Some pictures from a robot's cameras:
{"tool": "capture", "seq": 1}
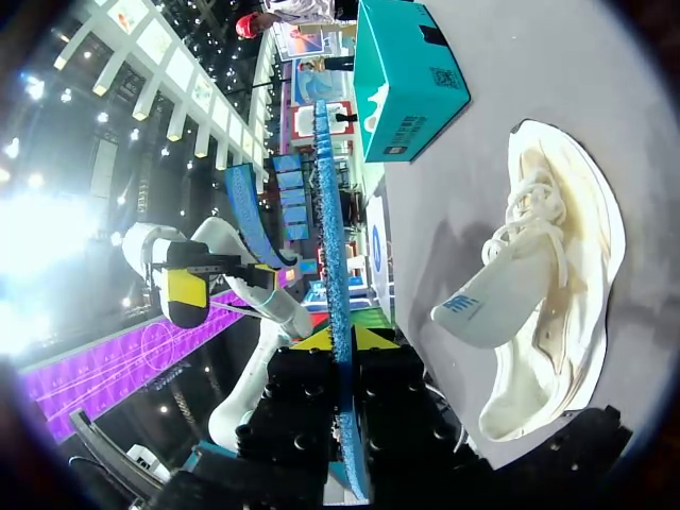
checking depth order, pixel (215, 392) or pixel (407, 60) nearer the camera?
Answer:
pixel (407, 60)
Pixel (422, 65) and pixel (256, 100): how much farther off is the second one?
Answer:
6.92 metres
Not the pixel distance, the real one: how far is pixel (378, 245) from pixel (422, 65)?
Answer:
5.12 metres
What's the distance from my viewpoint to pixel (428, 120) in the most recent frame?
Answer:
0.35 metres
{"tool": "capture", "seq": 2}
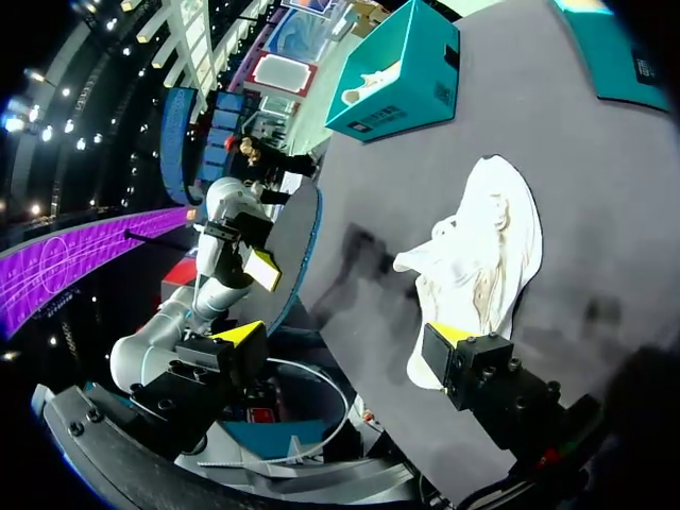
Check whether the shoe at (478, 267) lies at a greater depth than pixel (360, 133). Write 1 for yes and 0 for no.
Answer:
0
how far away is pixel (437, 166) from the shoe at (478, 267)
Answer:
0.27 metres
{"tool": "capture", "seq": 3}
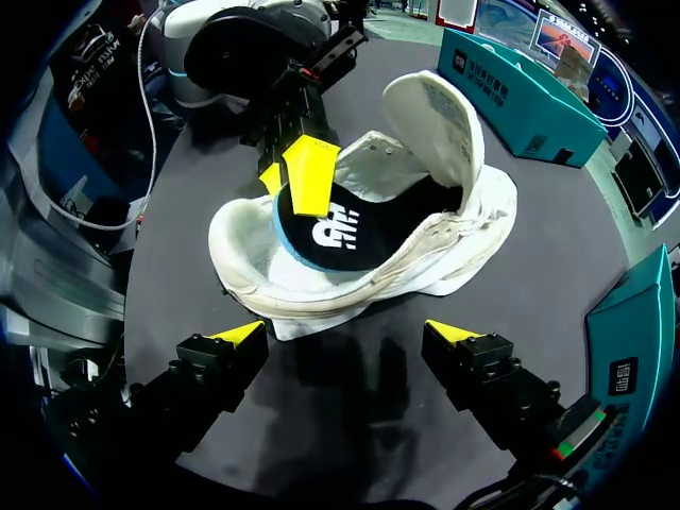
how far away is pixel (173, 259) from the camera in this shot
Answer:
0.22 metres
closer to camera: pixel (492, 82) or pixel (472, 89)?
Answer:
pixel (492, 82)
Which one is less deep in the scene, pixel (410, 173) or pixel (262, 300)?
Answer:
pixel (262, 300)
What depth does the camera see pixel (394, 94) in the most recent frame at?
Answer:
0.10 metres
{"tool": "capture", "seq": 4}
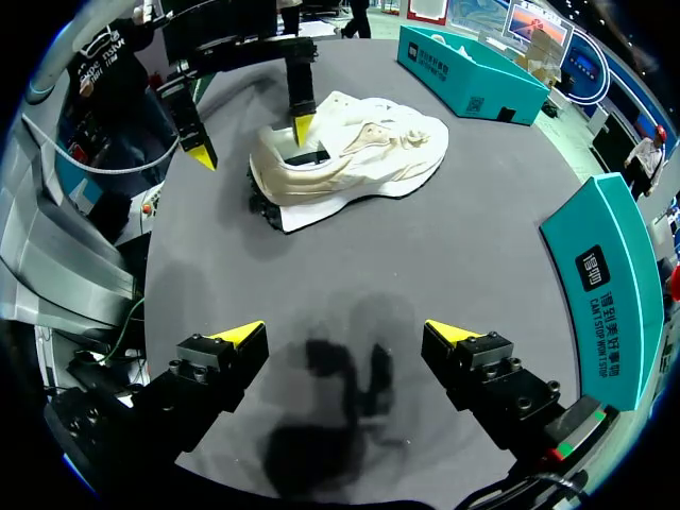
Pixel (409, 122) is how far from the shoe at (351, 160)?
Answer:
0.10 metres
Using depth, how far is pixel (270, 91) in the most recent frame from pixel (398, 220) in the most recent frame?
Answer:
0.46 metres
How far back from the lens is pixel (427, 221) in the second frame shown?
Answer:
0.38 metres
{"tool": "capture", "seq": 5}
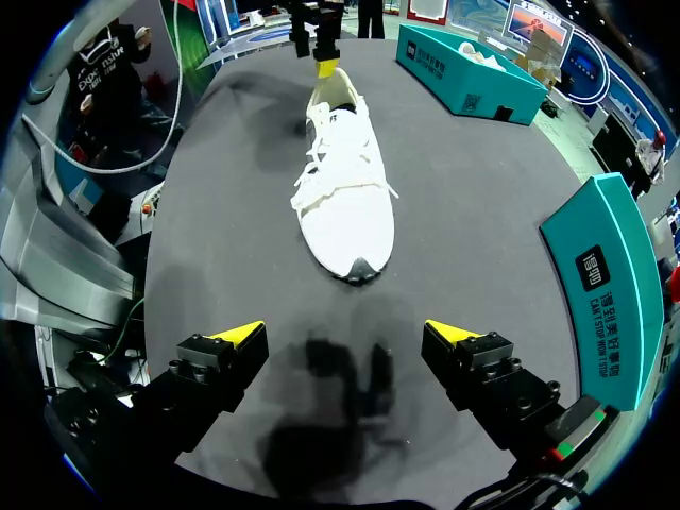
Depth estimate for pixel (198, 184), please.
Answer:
0.31 metres
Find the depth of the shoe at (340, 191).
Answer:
0.21 metres
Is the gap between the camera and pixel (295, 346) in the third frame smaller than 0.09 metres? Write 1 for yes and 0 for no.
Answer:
0
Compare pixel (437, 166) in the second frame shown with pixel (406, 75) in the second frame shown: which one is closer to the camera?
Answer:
pixel (406, 75) in the second frame shown
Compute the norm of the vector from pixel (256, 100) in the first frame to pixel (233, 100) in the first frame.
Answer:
1.06 metres
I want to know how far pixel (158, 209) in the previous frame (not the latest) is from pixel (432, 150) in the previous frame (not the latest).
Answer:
0.46 metres
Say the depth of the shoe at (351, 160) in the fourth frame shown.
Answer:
0.21 metres
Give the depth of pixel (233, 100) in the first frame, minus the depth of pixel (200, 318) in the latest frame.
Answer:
6.20 metres
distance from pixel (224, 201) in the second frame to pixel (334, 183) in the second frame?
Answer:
0.55 metres
